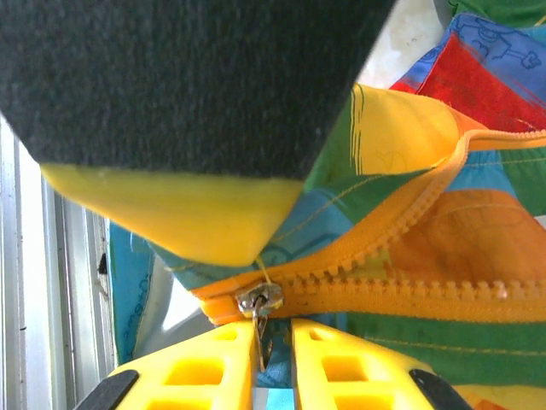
Comparing how far point [447, 90] and the zipper at [384, 289] are from the camera, the farther is point [447, 90].
Point [515, 336] has a depth from the camera of 9cm.
In terms of distance to the camera, between point [235, 351] and point [319, 198] the larger belongs to point [319, 198].
The image puts point [447, 325] at a depth of 10cm.
